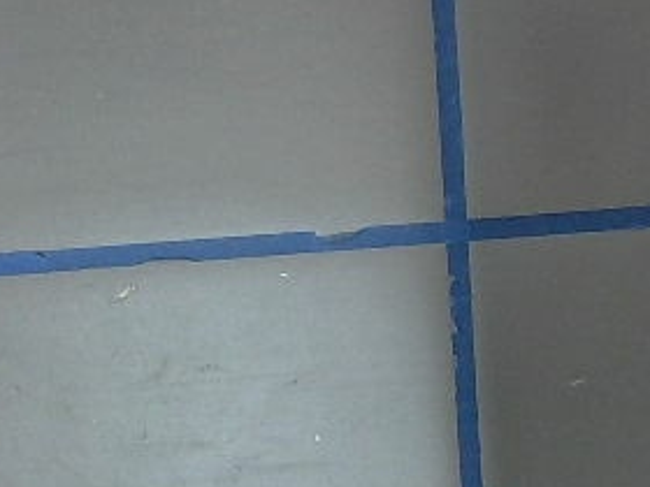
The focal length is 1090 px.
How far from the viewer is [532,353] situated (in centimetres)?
48.9

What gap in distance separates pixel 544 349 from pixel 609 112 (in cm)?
10.9

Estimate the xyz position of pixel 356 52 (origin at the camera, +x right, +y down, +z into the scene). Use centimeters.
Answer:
(1.4, -8.3, 48.0)

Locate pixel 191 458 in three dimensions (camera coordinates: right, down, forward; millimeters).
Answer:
(-62, 101, 508)

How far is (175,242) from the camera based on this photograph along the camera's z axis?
0.497m

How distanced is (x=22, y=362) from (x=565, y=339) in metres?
0.250

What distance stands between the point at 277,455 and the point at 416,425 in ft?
0.219

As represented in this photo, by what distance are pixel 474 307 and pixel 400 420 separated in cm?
6.3

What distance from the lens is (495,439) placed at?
1.625 feet

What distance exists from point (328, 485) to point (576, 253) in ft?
0.517

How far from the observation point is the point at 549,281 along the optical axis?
0.485 meters

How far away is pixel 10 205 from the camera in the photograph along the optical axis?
0.501m

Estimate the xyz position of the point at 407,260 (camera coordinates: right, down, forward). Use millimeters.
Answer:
(37, 8, 489)

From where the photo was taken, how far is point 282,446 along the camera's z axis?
50.4cm

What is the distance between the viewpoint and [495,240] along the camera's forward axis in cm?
48.5

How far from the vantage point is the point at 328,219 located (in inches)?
19.28

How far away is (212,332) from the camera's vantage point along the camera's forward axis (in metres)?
0.500

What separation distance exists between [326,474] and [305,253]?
0.104 metres
